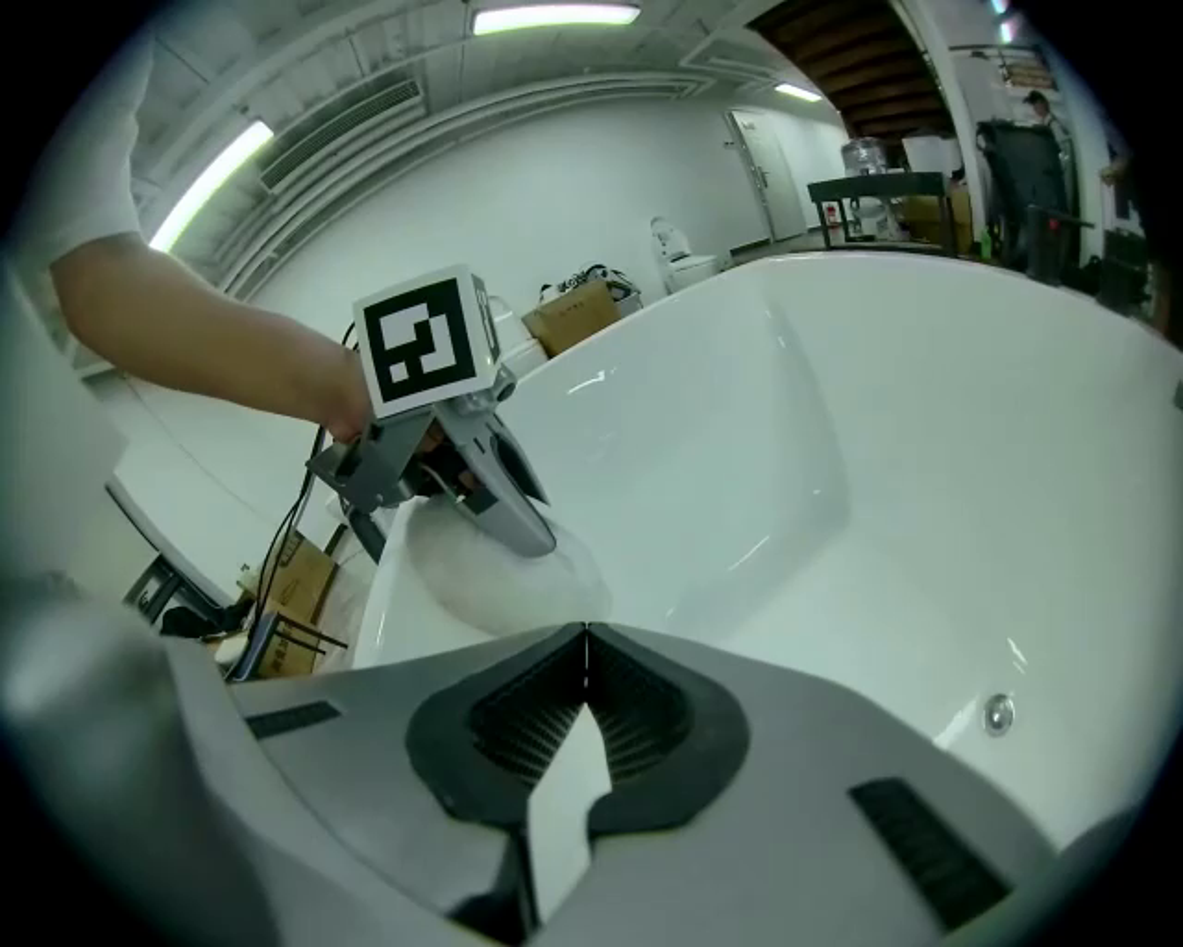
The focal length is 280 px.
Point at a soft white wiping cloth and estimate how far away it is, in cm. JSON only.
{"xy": [494, 590], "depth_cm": 18.5}
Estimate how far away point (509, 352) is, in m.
2.063
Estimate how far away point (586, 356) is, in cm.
38.1
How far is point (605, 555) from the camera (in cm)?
44.5
